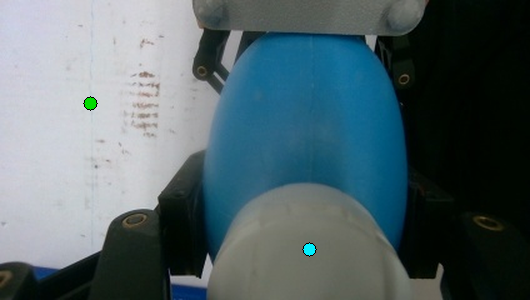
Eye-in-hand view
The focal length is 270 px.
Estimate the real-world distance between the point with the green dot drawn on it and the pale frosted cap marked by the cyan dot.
334 millimeters
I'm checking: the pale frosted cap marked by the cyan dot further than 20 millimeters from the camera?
yes
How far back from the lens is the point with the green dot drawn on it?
305 millimeters
